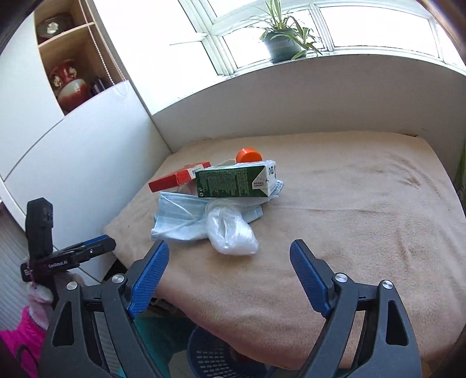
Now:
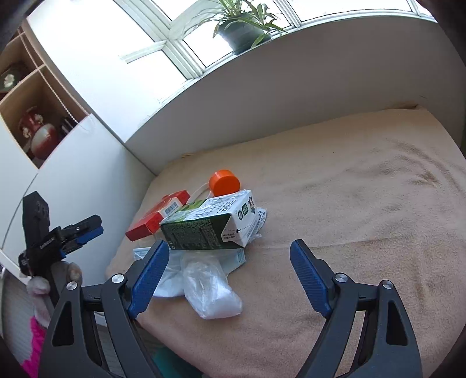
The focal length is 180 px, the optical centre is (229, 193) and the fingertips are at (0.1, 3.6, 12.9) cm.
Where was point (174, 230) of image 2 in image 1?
[209, 177]
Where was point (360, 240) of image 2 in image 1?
[355, 209]
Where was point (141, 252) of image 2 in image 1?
[168, 196]
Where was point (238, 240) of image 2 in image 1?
[264, 189]
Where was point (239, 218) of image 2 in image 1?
[268, 172]
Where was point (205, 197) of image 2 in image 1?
[234, 163]
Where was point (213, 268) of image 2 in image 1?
[237, 213]
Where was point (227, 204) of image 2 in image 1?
[260, 163]
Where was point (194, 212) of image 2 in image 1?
[229, 166]
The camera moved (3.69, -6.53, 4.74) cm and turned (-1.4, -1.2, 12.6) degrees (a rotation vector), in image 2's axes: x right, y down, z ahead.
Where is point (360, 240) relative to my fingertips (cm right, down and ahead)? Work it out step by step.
Match in image 1: (355, 209)
Lens distortion: too large to triangulate
Depth ~ 13.5 cm
Right of the camera ~ 12.7 cm
Down from the camera ~ 4.6 cm
From the fingertips = (right, down, depth) - fingertips = (12.7, 4.6, 13.5) - (0.1, 3.6, 12.9) = (12.6, 1.0, 0.6) cm
Would closing now pinch that exact spot? no
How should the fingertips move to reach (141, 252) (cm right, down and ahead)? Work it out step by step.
Match in image 1: (168, 196)
Lens distortion: too large to triangulate
Depth ~ 22.0 cm
Right of the camera ~ -12.3 cm
Down from the camera ~ 8.3 cm
From the fingertips = (right, down, depth) - fingertips = (-12.3, 8.3, 22.0) - (0.1, 3.6, 12.9) = (-12.4, 4.7, 9.1) cm
Would closing now pinch that exact spot? no
